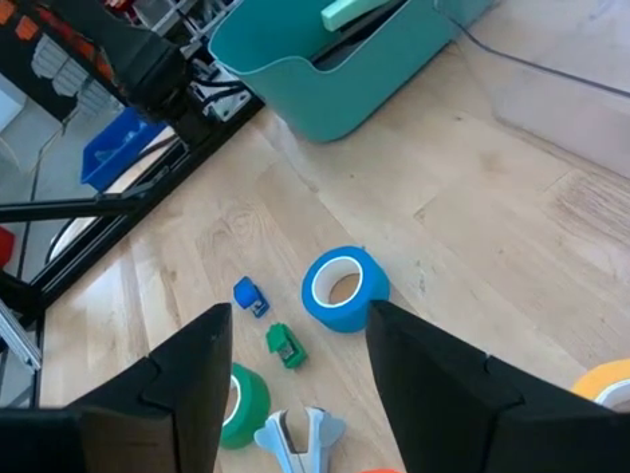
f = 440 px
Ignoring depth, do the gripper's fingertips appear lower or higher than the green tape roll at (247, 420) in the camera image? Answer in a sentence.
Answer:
The gripper's fingertips are higher in the camera image.
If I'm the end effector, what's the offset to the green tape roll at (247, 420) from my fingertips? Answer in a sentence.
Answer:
Relative to the gripper's fingertips, the green tape roll at (247, 420) is positioned 1.8 centimeters left, 17.4 centimeters down and 15.5 centimeters forward.
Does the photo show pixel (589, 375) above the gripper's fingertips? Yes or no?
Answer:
No.
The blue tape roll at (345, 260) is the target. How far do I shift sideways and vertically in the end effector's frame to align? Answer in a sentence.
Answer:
The sideways and vertical offset from the gripper's axis to the blue tape roll at (345, 260) is 5.6 centimeters right and 7.3 centimeters down.
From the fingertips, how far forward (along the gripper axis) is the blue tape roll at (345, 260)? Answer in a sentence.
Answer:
The approach-axis offset between the TCP and the blue tape roll at (345, 260) is 21.3 centimeters.
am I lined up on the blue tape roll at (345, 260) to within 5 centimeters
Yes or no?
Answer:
no
